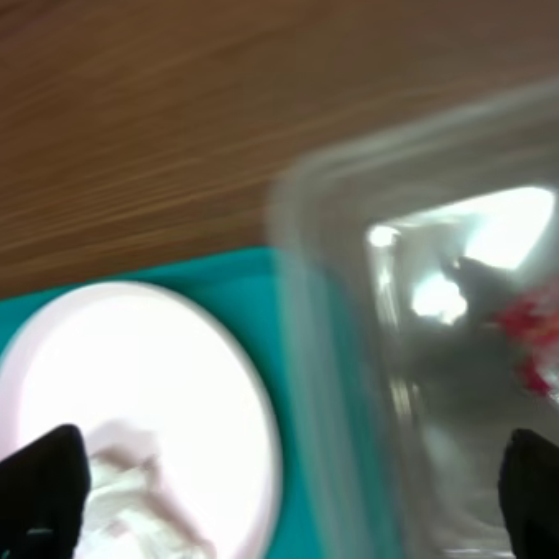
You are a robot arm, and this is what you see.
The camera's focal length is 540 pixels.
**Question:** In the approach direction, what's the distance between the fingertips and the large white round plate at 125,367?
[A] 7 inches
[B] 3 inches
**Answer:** [A]

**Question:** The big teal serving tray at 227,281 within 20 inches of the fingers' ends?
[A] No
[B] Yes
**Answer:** [B]

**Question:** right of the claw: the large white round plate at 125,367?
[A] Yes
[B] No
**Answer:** [B]

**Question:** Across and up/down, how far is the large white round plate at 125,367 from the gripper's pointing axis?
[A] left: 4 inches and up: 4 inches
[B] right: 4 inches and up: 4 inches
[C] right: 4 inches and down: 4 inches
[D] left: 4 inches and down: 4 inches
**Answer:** [D]

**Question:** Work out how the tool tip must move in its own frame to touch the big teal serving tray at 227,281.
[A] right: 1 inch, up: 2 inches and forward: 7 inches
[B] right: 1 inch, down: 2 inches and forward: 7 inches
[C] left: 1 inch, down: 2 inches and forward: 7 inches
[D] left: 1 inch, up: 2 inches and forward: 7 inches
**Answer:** [C]

